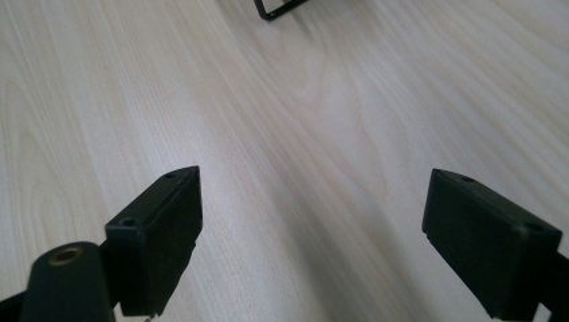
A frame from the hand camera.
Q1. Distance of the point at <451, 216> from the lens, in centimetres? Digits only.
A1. 7.9

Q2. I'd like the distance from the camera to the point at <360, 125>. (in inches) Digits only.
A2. 5.9

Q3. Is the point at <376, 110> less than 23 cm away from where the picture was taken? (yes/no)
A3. Yes

